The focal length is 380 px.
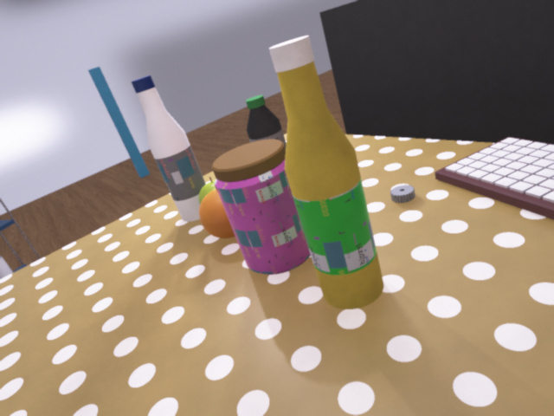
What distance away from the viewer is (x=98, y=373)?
14.72 inches

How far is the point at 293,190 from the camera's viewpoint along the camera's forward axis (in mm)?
315

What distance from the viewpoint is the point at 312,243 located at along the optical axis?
0.332 metres

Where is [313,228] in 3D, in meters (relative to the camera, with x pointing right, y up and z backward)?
(0.031, -0.017, -0.320)

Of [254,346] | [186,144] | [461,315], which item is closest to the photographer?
[461,315]

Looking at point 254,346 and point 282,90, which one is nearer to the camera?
point 282,90

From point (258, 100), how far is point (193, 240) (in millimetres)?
243

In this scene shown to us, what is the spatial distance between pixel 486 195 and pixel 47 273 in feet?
2.143

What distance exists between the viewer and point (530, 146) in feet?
1.605

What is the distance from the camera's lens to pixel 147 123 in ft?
1.909

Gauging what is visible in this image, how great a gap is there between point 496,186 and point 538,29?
1.200ft

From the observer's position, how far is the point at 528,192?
0.401m

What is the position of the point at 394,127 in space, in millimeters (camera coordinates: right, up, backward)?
(289, 197, -942)

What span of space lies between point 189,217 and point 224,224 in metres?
0.149

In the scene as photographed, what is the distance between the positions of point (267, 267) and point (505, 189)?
0.278 m

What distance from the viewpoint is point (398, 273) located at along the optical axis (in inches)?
14.74

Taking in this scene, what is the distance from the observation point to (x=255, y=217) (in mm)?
394

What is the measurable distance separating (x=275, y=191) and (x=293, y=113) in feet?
0.370

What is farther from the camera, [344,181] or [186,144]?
[186,144]

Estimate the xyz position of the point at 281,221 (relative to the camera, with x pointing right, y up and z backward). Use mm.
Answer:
(5, -14, -400)

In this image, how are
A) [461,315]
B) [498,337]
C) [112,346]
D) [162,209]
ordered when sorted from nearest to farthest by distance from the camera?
[498,337]
[461,315]
[112,346]
[162,209]

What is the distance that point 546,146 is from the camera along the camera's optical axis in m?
0.475
